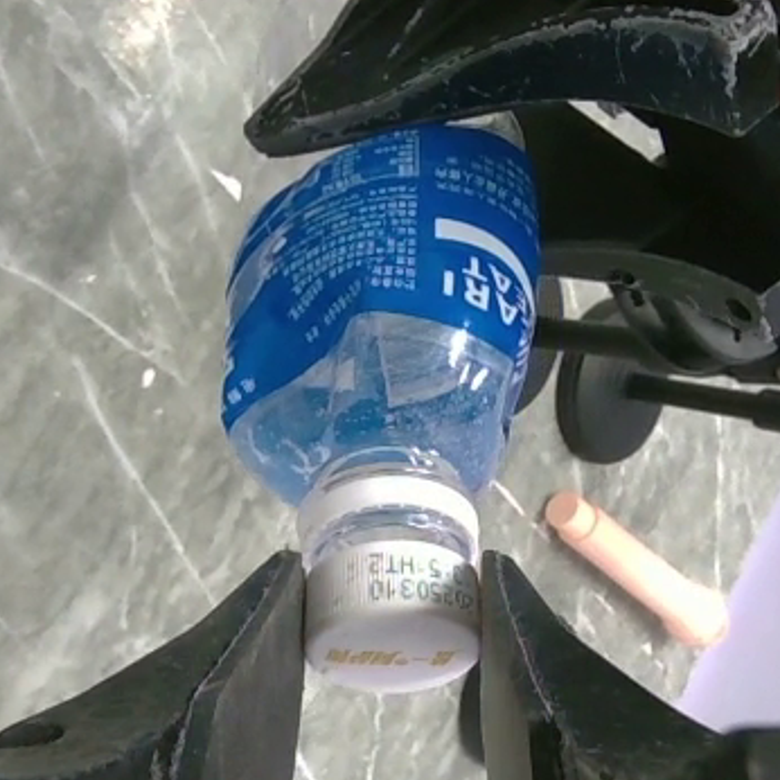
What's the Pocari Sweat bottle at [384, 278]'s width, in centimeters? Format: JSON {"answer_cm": 5.9}
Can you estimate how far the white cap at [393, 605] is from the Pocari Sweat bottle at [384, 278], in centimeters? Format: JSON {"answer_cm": 6.8}
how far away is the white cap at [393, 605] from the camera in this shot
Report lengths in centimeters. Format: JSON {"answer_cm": 13.5}
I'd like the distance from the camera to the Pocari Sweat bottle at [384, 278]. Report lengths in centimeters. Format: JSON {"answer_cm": 17.1}
